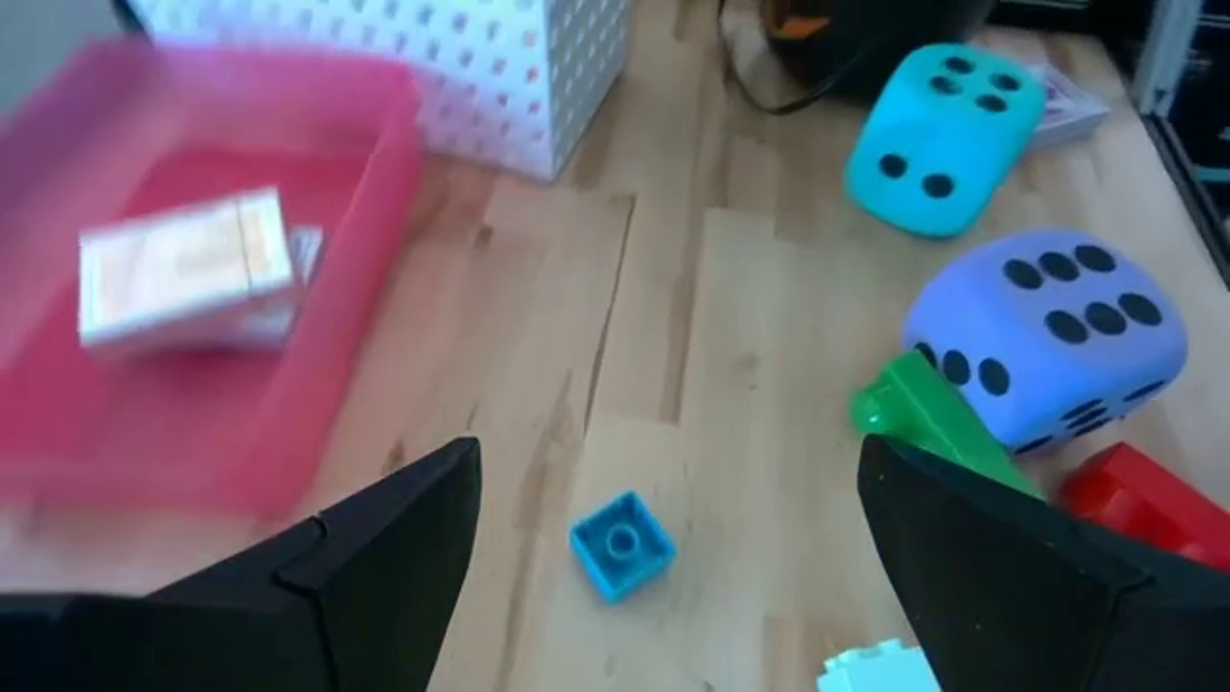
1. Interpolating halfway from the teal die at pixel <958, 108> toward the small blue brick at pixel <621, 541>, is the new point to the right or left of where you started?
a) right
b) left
b)
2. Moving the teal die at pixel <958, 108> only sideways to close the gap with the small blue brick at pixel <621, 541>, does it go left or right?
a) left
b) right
a)
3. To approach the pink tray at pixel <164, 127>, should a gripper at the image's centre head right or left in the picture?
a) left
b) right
a)
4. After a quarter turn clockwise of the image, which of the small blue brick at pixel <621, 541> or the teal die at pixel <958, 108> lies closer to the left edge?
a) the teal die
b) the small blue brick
b)
